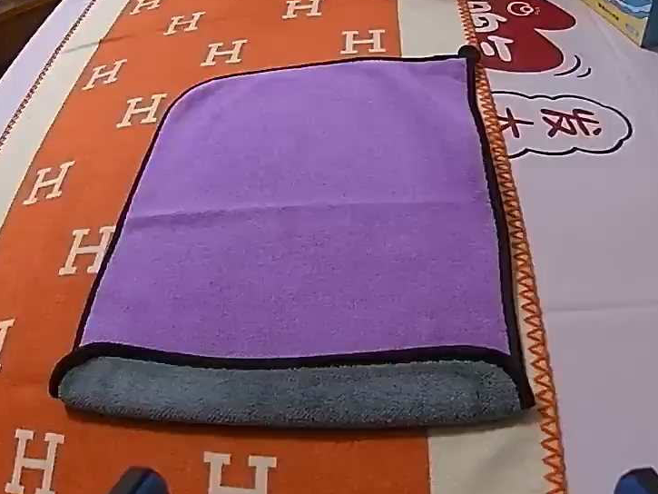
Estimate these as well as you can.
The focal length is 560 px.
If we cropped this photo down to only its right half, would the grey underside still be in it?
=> No.
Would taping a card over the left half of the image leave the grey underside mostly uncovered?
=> No.
